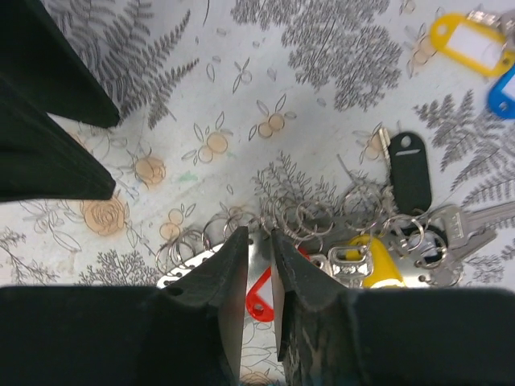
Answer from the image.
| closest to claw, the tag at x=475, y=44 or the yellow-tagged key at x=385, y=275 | The yellow-tagged key |
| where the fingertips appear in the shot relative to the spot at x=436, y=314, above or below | Above |
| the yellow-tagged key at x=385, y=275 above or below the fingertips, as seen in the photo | Below |
